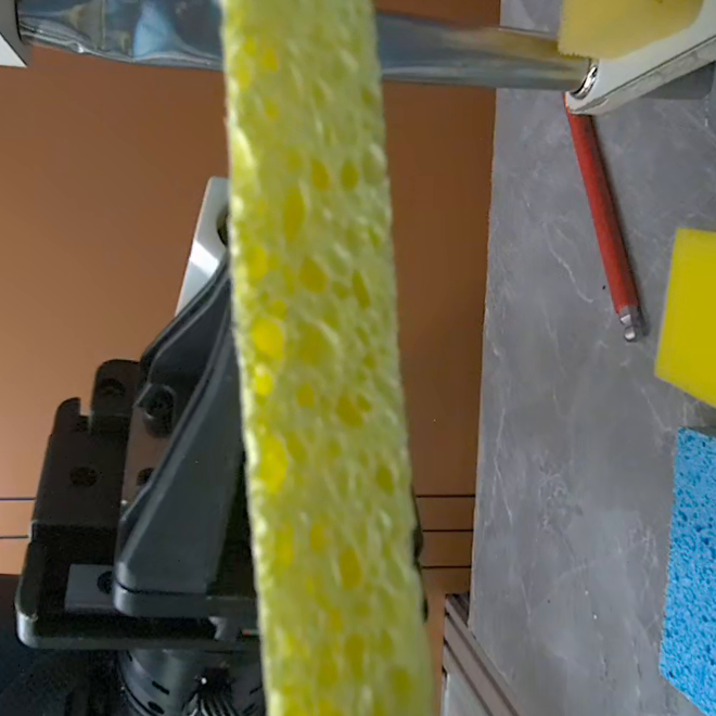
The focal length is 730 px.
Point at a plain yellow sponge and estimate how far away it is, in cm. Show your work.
Position in the image: (311, 240)
Edge pixels: (245, 442), (406, 429)
Apparent size = √((406 − 245)² + (442 − 429)²) = 162 px
Actual size ≈ 1.5 cm
Distance from the camera = focal length × actual size / apparent size = 730 × 1.5 / 162 = 6.8 cm
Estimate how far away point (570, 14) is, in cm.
32.8
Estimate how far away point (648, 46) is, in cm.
31.4
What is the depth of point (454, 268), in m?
0.731
